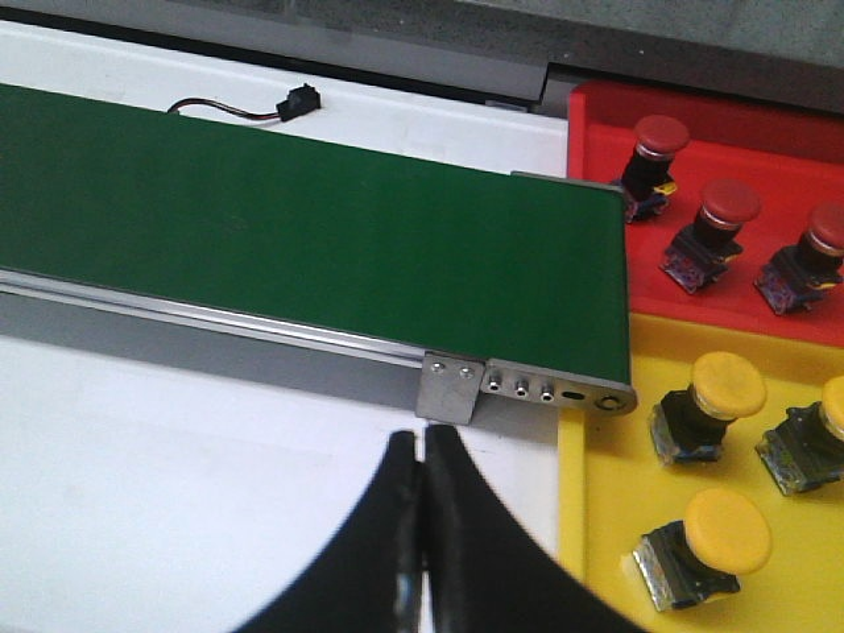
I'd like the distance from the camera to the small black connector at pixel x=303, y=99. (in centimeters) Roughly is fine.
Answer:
56 cm
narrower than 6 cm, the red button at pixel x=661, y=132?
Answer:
Yes
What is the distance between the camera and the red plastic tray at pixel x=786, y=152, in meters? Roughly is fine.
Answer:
0.58 m
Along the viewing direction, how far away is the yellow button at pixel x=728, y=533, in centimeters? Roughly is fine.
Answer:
29 cm
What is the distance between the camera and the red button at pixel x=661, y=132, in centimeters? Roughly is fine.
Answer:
46 cm
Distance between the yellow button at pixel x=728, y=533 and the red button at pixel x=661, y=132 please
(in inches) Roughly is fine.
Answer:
11 in
